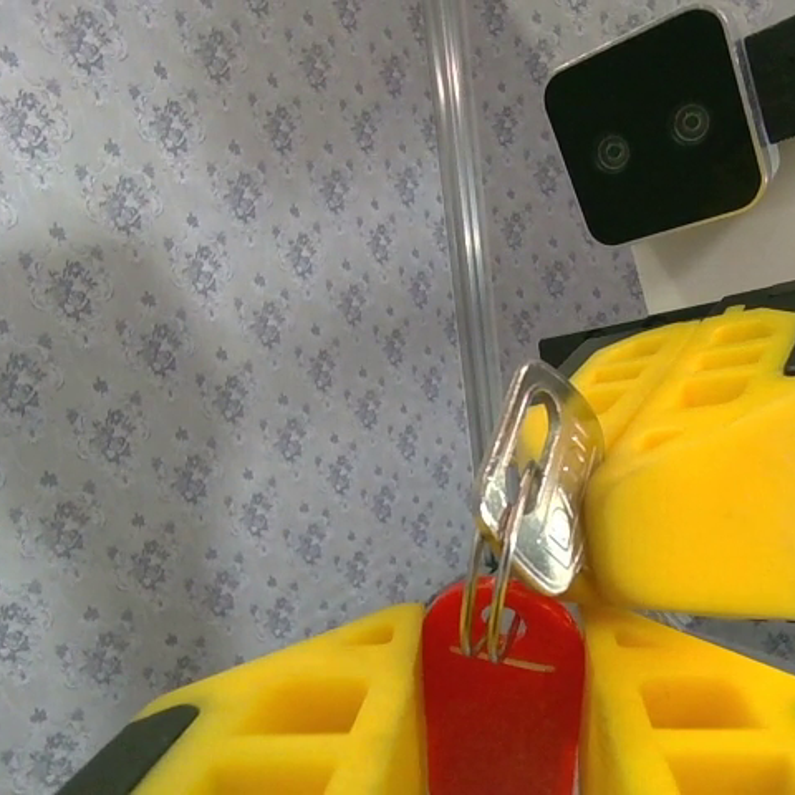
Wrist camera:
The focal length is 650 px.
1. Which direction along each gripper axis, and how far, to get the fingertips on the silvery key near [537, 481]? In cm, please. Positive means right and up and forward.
(0.4, 3.2, -0.8)
